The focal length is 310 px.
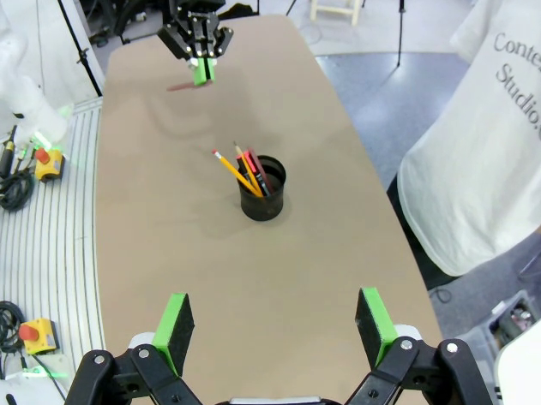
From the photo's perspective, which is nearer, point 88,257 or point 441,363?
point 441,363

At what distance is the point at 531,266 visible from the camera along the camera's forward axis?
1466mm

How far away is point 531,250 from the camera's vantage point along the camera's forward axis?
151.8cm

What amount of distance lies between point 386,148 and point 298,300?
1598 mm

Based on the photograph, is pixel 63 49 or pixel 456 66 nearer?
pixel 63 49

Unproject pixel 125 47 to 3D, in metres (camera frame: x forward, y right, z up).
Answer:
(0.857, -0.473, 0.510)

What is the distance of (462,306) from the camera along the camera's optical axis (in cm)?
137.6

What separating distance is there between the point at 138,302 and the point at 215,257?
16.7cm

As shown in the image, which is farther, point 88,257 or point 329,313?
point 88,257

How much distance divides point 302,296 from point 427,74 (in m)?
2.468

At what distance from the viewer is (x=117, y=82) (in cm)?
77.4

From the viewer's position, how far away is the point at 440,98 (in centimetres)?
211.1

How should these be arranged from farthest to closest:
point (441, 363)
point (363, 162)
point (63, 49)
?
point (63, 49), point (363, 162), point (441, 363)

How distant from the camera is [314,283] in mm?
531

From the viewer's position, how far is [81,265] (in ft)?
2.194

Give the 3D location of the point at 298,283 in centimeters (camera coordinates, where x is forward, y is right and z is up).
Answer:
(53.1, 5.0, -14.2)

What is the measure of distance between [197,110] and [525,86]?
0.686 meters

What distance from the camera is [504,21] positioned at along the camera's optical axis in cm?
35.0

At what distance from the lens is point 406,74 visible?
222.1cm

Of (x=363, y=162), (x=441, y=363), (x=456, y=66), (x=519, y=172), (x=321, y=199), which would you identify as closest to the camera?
(x=441, y=363)

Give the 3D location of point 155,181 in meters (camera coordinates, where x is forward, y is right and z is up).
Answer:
(0.625, -0.241, 0.046)

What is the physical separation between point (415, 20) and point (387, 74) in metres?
1.198

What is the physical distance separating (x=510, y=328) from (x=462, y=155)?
1.233 metres
